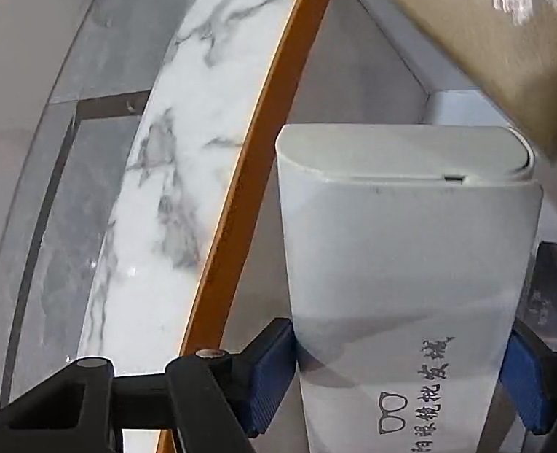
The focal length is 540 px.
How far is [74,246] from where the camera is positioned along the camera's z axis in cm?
109.8

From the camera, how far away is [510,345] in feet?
0.363

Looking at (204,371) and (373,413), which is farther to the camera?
(373,413)

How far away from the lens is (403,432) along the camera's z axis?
126 mm

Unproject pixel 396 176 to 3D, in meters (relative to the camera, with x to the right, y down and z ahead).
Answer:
(0.021, -0.009, 0.094)

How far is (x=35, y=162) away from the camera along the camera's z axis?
134.3 centimetres

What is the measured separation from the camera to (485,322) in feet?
0.350

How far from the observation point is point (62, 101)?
135.3 cm

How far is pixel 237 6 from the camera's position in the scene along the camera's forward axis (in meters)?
0.334

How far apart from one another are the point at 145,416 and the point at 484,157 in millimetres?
79

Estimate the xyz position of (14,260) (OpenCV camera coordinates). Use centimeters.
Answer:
(-67.8, 9.1, 126.5)

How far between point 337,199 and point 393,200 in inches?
0.40

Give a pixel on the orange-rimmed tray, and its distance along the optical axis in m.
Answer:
(282, 63), 0.170 m

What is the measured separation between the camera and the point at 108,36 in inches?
52.18

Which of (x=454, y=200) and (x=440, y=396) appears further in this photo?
(x=440, y=396)

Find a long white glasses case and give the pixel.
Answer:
(406, 268)

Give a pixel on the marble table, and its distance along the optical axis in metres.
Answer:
(224,20), 0.336 metres

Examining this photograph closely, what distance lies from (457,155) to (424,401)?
6.0cm

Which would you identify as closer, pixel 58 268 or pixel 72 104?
pixel 58 268

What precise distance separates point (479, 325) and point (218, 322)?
83 millimetres
